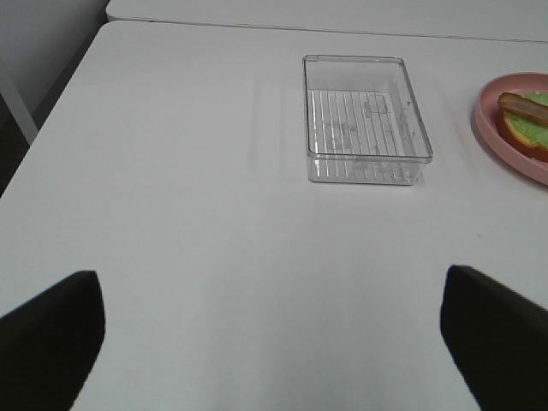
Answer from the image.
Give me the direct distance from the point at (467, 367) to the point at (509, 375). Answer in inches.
0.7 inches
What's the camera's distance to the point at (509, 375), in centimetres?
9.2 centimetres
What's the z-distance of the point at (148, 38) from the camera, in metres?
0.658 metres
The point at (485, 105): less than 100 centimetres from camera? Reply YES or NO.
YES
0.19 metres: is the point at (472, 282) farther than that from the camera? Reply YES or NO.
NO
